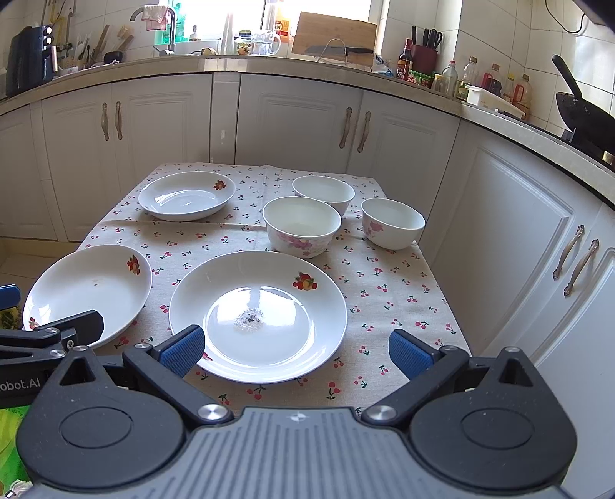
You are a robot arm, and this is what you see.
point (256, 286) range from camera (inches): 13.5
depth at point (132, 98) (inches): 28.3
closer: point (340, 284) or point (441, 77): point (340, 284)
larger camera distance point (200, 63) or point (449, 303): point (449, 303)
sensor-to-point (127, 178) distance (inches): 35.4
